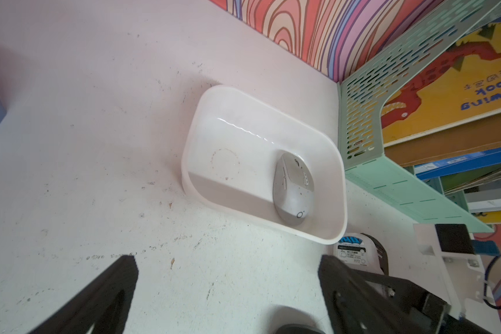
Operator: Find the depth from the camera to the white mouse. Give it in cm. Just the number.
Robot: 29.0
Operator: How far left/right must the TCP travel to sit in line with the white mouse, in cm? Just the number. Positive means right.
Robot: +10.1
